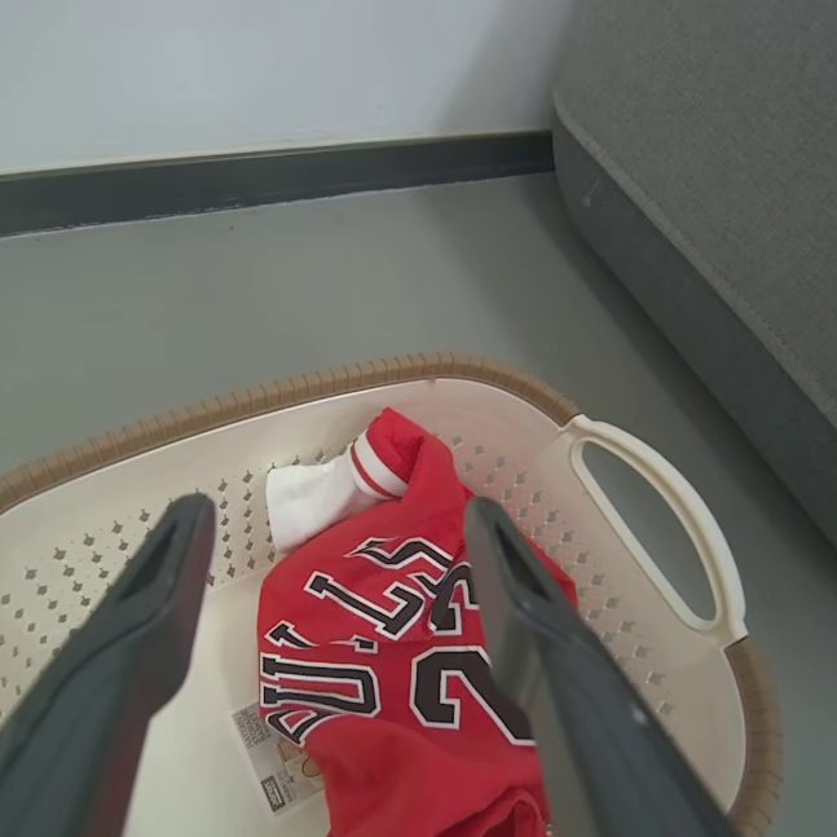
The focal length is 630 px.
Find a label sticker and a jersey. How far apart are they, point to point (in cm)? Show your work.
Label sticker: at (282, 767), depth: about 34.5 cm
Jersey: at (386, 700), depth: about 29.5 cm
Offset across the image: about 7.6 cm
Depth offset = 34.5 - 29.5 = 5.0 cm
Straight-line distance = sqrt(offset across the image^2 + depth offset^2) = sqrt(7.6^2 + 5.0^2) = 9.1 cm
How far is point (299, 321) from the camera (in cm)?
50.5
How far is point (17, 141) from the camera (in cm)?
44.6
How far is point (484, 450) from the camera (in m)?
0.340
